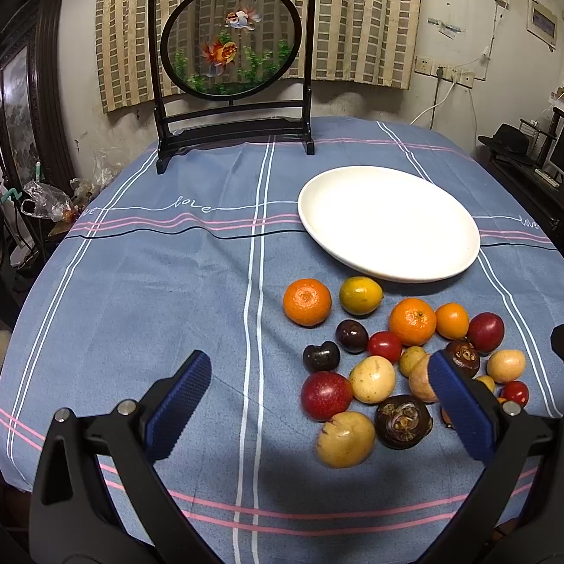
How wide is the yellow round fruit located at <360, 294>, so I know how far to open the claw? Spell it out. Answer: four centimetres
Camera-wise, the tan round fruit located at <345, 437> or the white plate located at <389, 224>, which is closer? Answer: the tan round fruit
